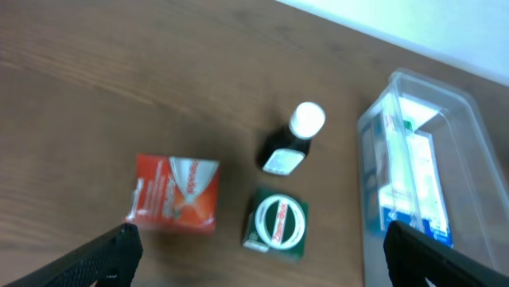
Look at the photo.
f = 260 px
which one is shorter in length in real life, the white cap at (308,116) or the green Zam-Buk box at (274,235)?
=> white cap
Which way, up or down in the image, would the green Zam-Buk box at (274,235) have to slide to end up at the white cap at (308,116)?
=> up
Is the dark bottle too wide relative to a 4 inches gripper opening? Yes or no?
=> no
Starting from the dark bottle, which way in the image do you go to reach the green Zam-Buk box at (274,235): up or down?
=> down
